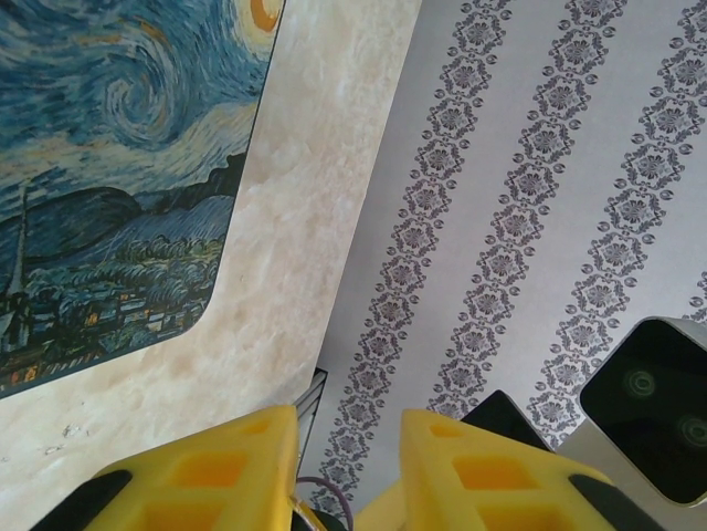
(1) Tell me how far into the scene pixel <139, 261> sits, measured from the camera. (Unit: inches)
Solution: about 4.6 in
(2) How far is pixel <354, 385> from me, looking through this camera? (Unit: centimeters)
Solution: about 70.7 cm
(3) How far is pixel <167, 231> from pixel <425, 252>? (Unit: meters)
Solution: about 0.558 m
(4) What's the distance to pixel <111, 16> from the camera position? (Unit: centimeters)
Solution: about 8.6 cm
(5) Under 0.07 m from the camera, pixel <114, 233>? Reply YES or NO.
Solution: NO
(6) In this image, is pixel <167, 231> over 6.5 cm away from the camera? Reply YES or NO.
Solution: YES
